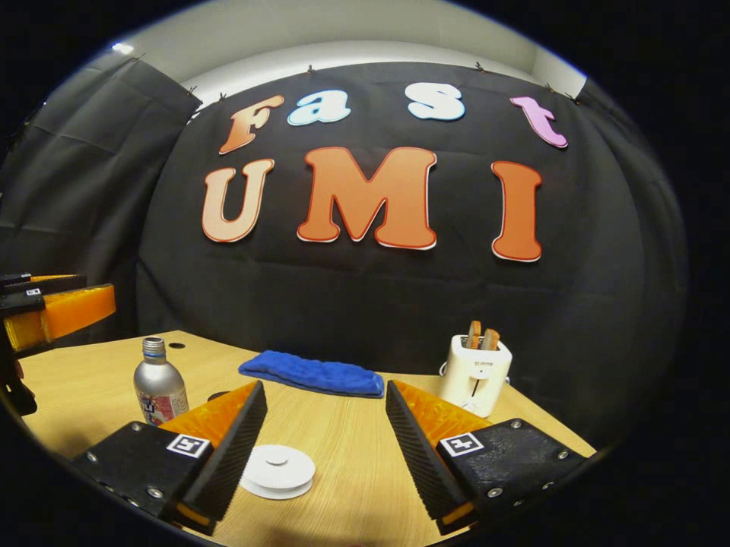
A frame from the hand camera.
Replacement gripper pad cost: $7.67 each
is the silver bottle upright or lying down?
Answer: The silver bottle is standing upright.
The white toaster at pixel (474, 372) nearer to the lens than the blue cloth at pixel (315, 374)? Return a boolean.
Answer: true
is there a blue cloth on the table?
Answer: Yes, a blue cloth is lying towards the back of the table.
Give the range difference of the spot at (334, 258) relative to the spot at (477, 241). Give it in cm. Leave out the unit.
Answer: 8.9
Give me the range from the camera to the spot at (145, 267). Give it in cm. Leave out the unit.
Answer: 71.3
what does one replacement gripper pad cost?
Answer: One replacement gripper pad costs $7.67.
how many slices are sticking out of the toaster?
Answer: Two slices
